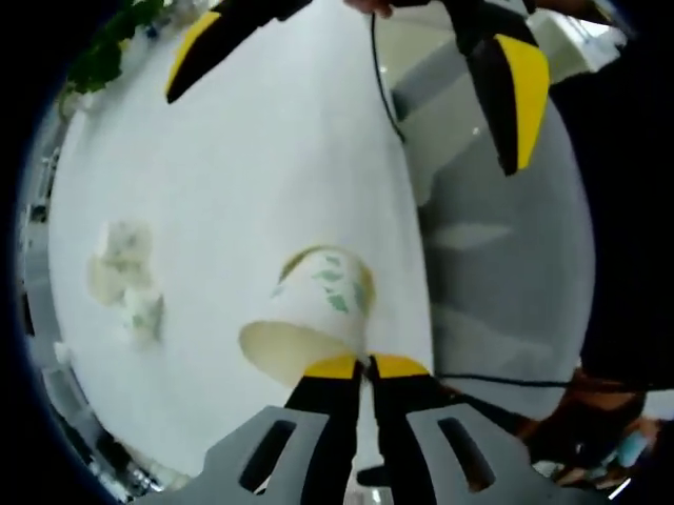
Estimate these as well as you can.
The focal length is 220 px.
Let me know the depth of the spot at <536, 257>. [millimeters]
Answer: About 178mm
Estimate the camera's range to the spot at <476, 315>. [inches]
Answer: About 9.4in
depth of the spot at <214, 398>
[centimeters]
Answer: About 23.7cm
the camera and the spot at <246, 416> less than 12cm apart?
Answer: No
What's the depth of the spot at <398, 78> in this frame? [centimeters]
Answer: About 23.0cm
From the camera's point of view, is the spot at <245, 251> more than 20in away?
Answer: No
